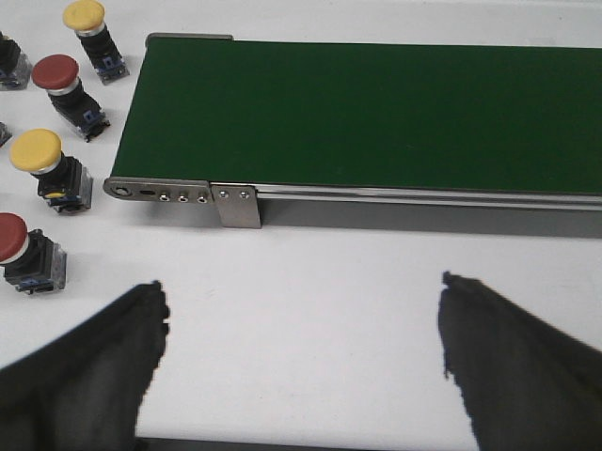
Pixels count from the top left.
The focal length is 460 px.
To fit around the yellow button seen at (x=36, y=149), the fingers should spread 36 millimeters.
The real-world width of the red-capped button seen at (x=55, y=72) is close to 37 millimeters.
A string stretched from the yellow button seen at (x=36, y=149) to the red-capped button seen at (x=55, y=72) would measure 78 millimeters.
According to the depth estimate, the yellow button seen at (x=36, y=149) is 352 millimeters from the camera.
